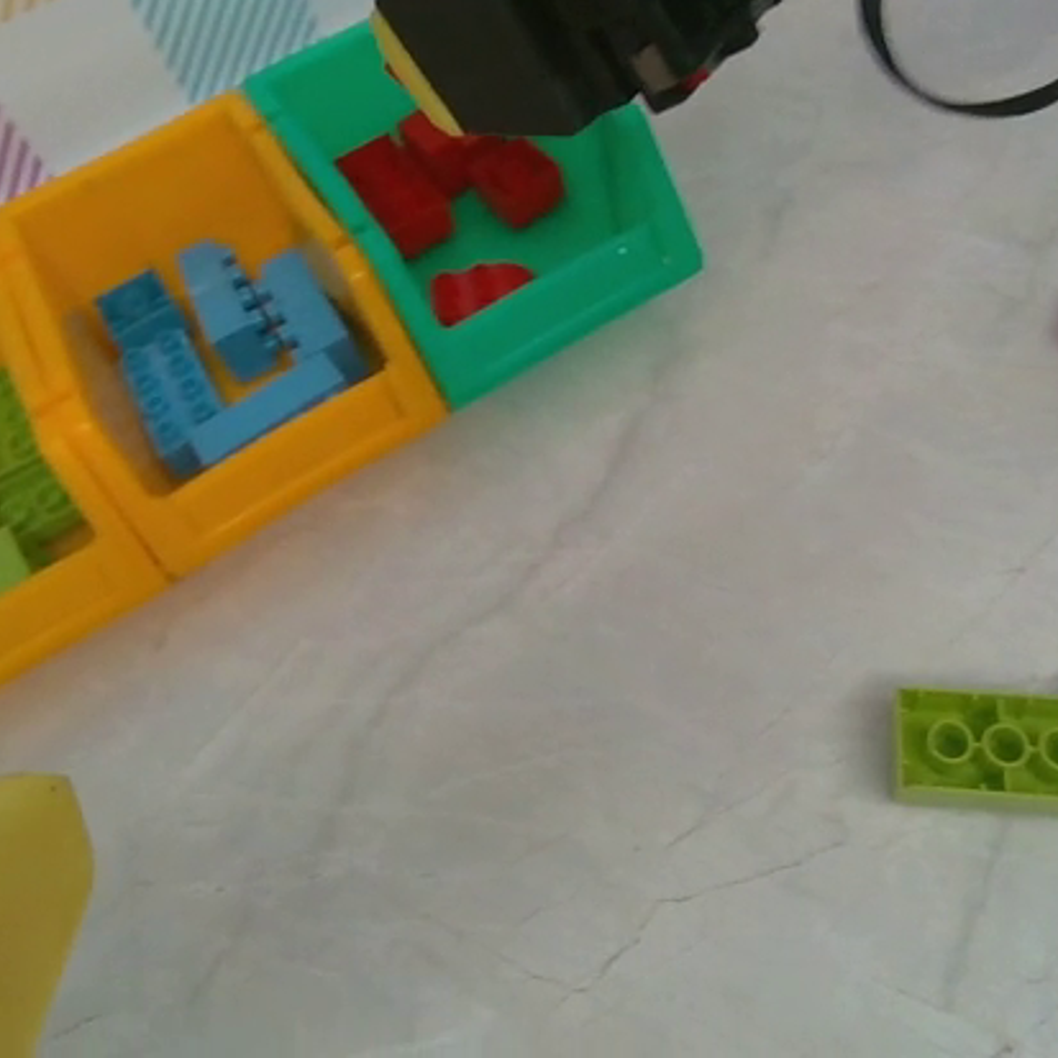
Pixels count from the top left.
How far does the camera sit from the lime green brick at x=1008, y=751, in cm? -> About 30.6 cm.
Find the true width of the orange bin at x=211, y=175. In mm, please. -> Roughly 128 mm.
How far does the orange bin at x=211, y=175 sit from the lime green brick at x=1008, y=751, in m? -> Estimated: 0.394 m.
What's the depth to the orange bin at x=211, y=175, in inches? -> The orange bin at x=211, y=175 sits about 17.7 in away.
